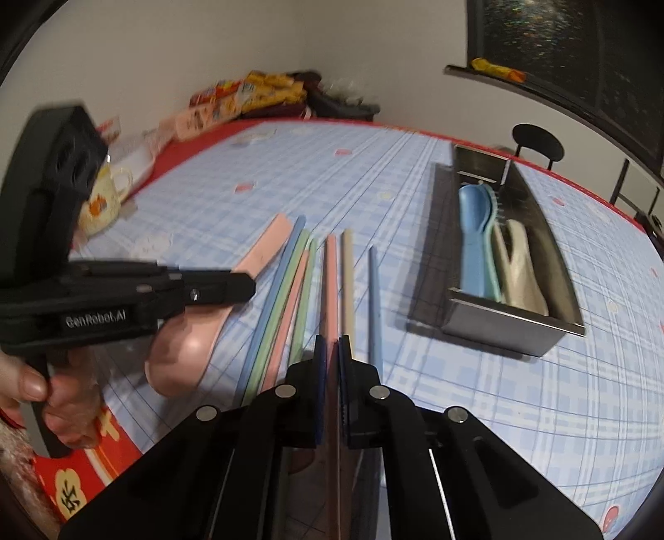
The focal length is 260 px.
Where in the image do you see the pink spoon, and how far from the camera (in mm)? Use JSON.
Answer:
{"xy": [196, 327], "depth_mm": 131}

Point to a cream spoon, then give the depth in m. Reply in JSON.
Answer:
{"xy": [519, 266], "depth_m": 0.161}

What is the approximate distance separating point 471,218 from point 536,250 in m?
0.070

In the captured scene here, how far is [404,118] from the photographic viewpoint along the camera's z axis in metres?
1.039

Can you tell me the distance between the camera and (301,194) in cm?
27.3

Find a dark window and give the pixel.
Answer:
(580, 53)

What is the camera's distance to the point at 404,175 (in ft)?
0.980

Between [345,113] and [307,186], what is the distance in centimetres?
82.0

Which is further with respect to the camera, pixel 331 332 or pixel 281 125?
pixel 281 125

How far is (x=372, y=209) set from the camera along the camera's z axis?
0.244m

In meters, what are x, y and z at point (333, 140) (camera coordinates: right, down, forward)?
(0.006, -0.243, 0.411)

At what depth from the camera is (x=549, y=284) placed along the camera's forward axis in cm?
13.7

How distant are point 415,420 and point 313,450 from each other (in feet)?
0.225

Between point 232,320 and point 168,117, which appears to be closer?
point 232,320

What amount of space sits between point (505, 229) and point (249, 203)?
0.903ft

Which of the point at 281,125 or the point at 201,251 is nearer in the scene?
the point at 201,251

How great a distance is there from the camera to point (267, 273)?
192 millimetres

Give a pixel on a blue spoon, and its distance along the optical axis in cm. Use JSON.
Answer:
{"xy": [473, 237], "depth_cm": 17.9}

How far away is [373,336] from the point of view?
0.150 metres

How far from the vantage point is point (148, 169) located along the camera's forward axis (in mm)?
370

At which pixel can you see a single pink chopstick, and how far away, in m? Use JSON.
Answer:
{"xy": [332, 287], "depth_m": 0.175}

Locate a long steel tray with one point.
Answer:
(552, 254)

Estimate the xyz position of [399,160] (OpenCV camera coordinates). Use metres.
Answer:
(0.100, -0.167, 0.336)
